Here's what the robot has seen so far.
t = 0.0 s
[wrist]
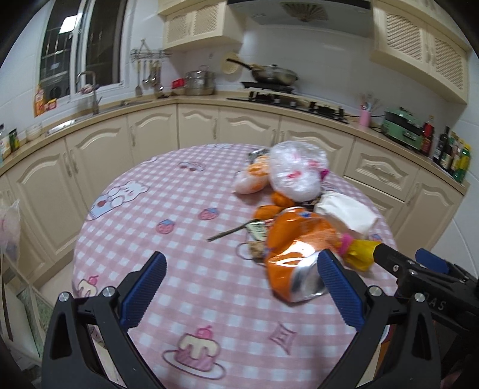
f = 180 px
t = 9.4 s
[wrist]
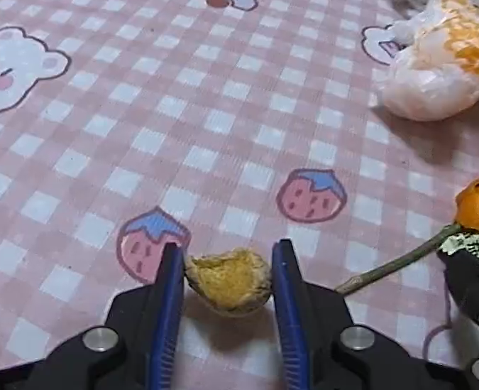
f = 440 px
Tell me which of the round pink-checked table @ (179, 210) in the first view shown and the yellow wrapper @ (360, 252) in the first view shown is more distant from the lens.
The round pink-checked table.
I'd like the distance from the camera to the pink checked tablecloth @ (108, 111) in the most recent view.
18.9 centimetres.
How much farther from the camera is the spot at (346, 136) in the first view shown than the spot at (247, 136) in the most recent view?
56.5 centimetres.
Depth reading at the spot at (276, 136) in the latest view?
19.3 centimetres.
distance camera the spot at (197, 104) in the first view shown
111.7 centimetres.
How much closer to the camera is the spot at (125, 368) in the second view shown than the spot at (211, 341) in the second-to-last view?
4.8 centimetres.
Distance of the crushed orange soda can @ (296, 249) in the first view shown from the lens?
18.1 centimetres.
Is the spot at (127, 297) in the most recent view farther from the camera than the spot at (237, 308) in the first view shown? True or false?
False.
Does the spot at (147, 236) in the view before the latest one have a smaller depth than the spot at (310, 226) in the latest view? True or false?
False.
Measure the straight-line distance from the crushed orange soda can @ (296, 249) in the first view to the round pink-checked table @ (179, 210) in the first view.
18.0 centimetres.
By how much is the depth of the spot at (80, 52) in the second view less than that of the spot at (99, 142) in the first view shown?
57.6 centimetres.
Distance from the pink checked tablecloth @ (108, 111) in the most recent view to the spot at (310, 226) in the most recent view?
10.2 centimetres.
